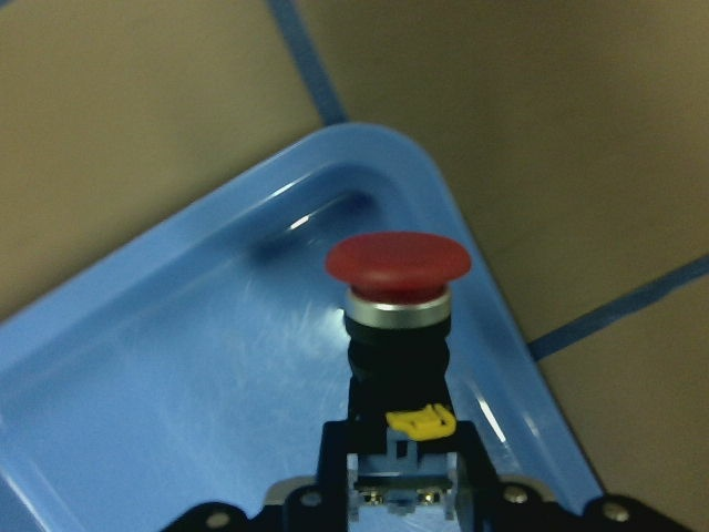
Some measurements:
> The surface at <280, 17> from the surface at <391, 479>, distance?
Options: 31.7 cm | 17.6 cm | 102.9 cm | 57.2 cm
17.6 cm
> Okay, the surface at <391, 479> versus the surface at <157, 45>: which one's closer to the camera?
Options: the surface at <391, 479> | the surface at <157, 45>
the surface at <391, 479>
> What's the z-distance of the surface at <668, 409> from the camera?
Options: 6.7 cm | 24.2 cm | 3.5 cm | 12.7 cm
24.2 cm
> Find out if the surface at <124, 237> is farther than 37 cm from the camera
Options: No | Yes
No
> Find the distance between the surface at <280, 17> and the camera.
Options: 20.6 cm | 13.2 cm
20.6 cm
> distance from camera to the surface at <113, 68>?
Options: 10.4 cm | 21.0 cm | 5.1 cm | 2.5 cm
21.0 cm
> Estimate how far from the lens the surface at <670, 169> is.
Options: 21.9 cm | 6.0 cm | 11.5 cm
21.9 cm
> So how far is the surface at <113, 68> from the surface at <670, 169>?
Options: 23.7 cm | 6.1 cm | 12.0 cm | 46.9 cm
23.7 cm
